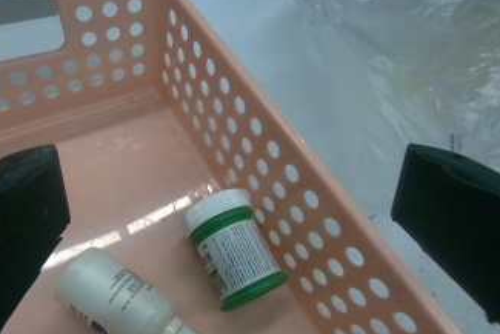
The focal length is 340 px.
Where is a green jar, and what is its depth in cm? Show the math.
Location: (236, 248)
Edge pixels: (208, 195), (256, 297)
Size in the image = sqrt((256 - 208)^2 + (297 - 195)^2) = 113 px
Physical size: about 5.7 cm
Depth = focal length * physical size / size in the image = 340 * 5.7 / 113 = 17.2 cm
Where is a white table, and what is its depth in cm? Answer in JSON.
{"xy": [317, 77], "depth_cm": 28.9}
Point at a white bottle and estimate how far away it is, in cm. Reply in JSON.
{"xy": [119, 305], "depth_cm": 15.0}
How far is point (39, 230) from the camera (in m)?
0.072
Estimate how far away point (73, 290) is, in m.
0.152
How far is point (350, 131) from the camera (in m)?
0.265
